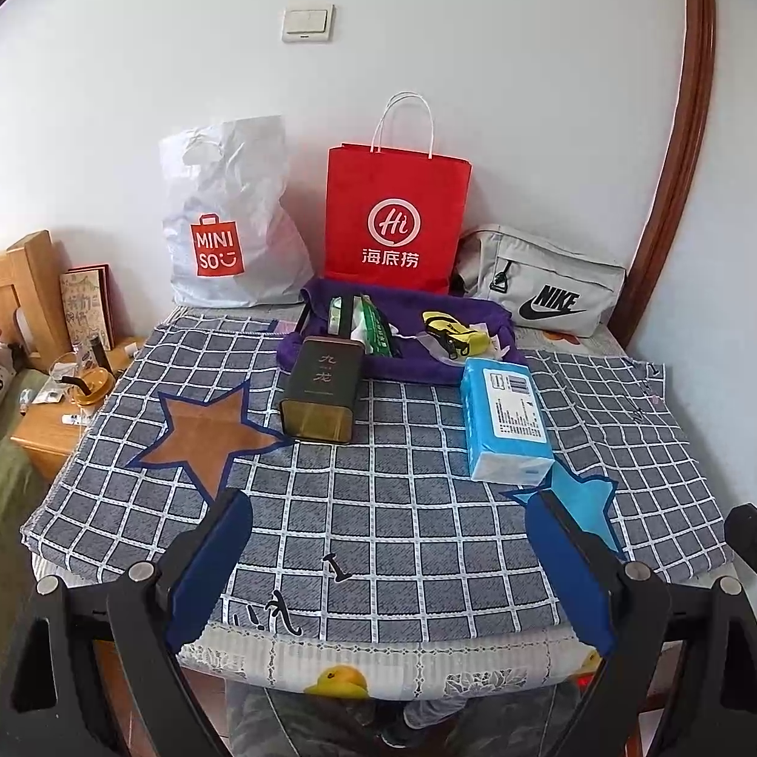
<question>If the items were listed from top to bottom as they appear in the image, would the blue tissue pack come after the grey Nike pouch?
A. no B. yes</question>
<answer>B</answer>
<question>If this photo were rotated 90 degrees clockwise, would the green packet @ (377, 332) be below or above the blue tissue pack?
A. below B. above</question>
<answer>B</answer>
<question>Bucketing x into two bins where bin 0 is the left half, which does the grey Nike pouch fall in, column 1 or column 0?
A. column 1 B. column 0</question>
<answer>A</answer>
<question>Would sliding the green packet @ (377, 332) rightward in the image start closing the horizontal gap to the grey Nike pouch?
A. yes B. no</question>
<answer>A</answer>
